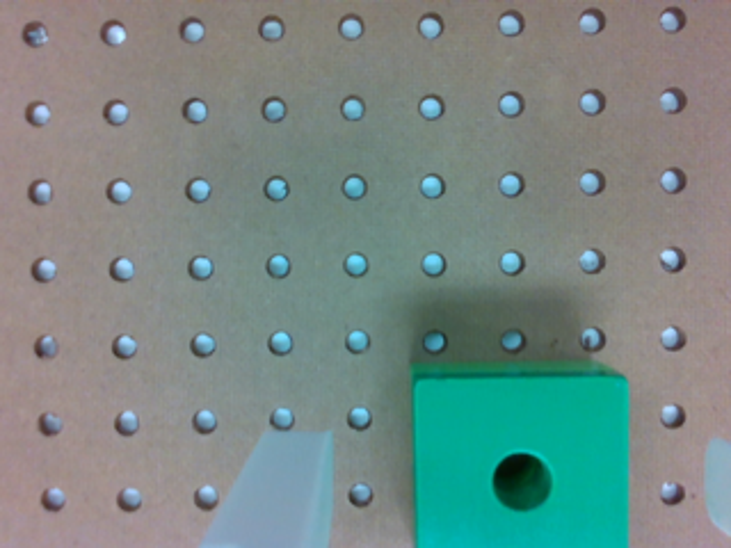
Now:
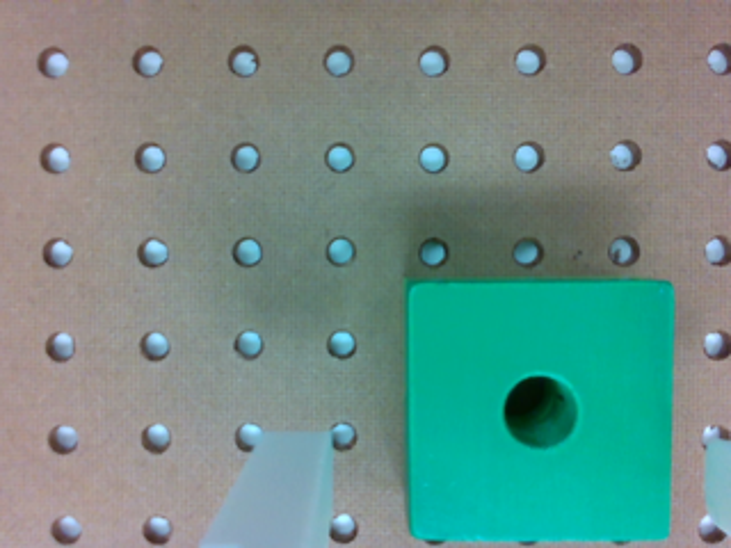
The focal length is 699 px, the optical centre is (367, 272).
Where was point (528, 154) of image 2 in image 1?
[512, 259]
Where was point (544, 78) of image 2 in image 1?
[524, 199]
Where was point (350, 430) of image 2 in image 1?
[367, 489]
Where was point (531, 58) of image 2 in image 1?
[512, 181]
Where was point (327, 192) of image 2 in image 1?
[346, 294]
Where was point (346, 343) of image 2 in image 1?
[362, 417]
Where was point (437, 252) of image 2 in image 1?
[438, 340]
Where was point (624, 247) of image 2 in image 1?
[593, 335]
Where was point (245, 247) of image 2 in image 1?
[278, 338]
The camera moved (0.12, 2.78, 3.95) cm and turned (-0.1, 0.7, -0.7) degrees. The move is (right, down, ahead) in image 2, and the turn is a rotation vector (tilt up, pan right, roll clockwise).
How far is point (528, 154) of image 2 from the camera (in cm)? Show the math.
In image 1: (512, 259)
Lens distortion: small
With the camera's turn undone = (512, 259) rotated by (0.1, -0.7, 0.7) degrees = (503, 260)
Disparity in y = 260 - 154 = 106 px
Pixels from centre = 260 - 272 = -12 px
Depth = (focal length * move down - pixels from centre * move ahead) / disparity = (699 * 2.78 - (-12) * 3.95) / 106 = (1943.22 - (-47.4)) / 106 = 1990.62 / 106 = 18.8 cm
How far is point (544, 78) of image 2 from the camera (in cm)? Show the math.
In image 1: (524, 199)
Lens distortion: small
With the camera's turn undone = (524, 199) rotated by (0.1, -0.7, 0.7) degrees = (516, 200)
Disparity in y = 200 - 78 = 122 px
Pixels from centre = 200 - 272 = -72 px
Depth = (focal length * move down - pixels from centre * move ahead) / disparity = (699 * 2.78 - (-72) * 3.95) / 122 = (1943.22 - (-284.4)) / 122 = 2227.62 / 122 = 18.3 cm
